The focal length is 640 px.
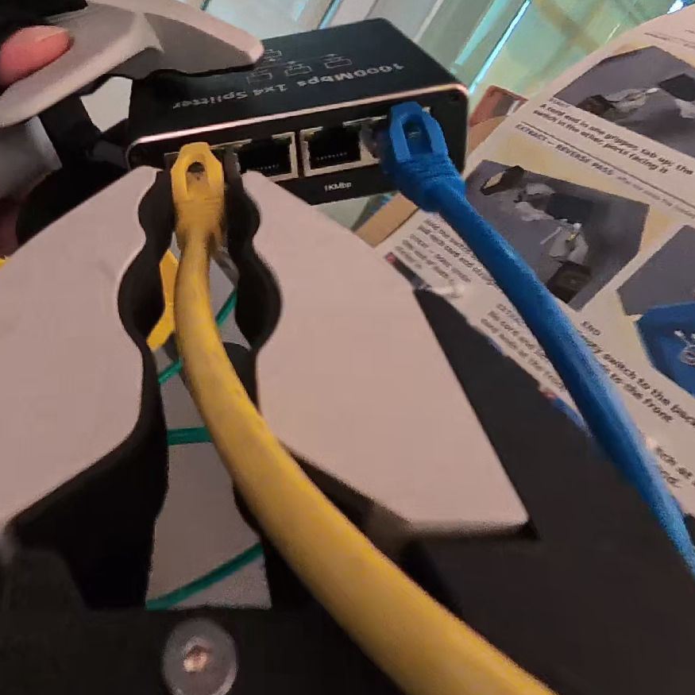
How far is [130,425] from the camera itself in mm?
74

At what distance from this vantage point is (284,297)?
9.4 cm

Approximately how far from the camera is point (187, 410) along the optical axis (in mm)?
544

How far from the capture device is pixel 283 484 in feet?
0.235

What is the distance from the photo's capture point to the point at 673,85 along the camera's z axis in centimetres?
46.6

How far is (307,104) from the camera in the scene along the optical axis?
14.8 centimetres

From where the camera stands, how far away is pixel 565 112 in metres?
0.480

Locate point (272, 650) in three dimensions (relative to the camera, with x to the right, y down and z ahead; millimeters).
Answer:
(-7, 23, 57)

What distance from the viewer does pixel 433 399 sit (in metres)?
0.084

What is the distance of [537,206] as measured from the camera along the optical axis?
0.462m
